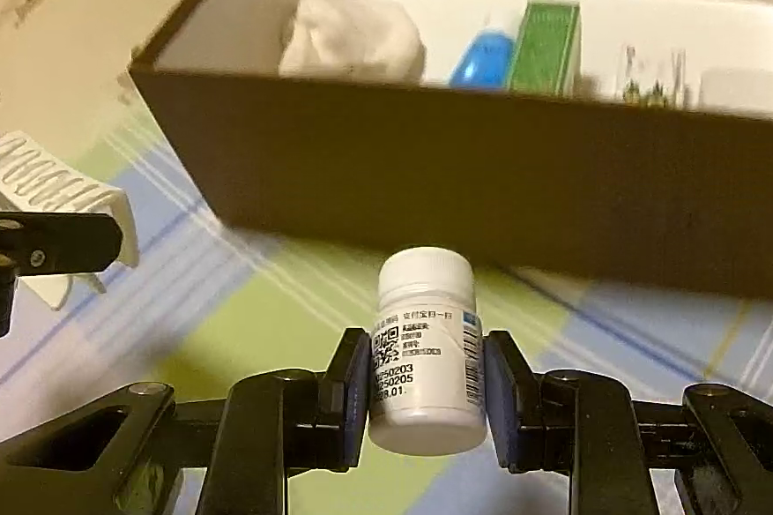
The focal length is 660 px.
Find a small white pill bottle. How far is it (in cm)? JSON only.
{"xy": [425, 404], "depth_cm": 11.9}
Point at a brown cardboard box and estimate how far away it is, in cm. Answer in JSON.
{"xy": [601, 189], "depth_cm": 25.2}
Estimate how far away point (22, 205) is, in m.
0.20
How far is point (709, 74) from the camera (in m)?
0.38
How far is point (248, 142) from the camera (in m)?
0.29
